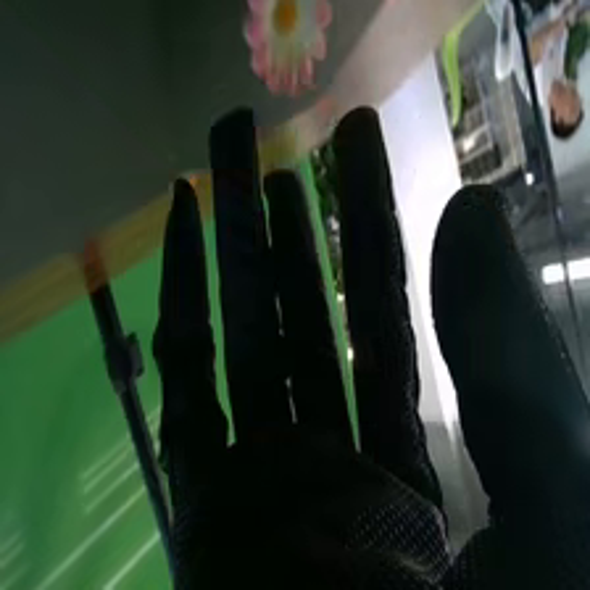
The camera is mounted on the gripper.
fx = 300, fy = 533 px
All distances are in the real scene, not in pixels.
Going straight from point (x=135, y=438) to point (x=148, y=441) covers 1.5 centimeters.
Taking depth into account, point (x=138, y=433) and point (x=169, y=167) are 21.9 centimeters apart.
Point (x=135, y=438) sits 34.6 centimeters from the camera.
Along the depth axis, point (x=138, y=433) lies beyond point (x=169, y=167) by 13.6 centimeters.
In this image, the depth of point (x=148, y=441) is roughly 35.5 centimeters.
